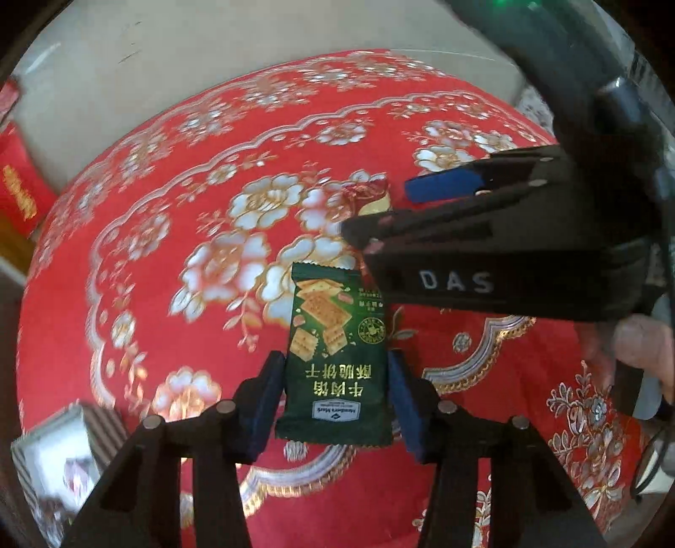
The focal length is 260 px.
how far the green cracker packet near x=335, y=354 from point x=367, y=92
33.2 centimetres.

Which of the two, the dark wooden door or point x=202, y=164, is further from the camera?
I don't see a dark wooden door.

Guess how far point x=197, y=406 is from the lens.
11.8 centimetres.

